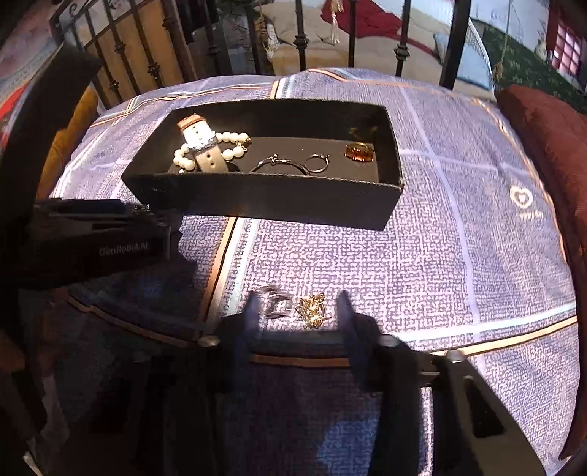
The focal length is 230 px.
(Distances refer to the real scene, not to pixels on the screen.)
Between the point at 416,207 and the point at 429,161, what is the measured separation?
61 mm

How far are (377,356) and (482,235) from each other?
13.8 centimetres

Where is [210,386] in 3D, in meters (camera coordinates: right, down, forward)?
(-0.027, 0.047, 0.060)

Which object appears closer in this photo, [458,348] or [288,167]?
[458,348]

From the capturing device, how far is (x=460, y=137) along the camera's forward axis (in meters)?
0.20

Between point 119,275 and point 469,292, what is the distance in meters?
0.25

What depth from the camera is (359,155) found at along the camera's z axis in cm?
18.4

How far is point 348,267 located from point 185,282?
0.344 ft

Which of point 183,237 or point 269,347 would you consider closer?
point 269,347

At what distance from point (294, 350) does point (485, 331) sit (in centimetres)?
12.0

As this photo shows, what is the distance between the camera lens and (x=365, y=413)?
9.0 centimetres

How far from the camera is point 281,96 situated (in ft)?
0.80

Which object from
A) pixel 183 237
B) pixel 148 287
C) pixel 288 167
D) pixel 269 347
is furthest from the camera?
pixel 288 167

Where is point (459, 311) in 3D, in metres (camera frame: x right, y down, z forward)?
(0.102, 0.045, 0.111)

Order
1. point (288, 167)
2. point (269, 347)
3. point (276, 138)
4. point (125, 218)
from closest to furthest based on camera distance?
1. point (125, 218)
2. point (269, 347)
3. point (288, 167)
4. point (276, 138)

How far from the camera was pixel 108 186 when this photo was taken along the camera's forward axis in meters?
0.19

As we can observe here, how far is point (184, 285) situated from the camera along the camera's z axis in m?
0.14

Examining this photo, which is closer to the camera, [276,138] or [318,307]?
[318,307]

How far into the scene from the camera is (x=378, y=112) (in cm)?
16.4

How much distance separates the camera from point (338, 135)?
0.641ft

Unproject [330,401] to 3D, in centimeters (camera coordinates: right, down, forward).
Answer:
(1.9, 8.3, 9.7)

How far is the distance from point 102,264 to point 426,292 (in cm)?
17.0

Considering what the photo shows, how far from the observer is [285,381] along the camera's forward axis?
0.345 feet
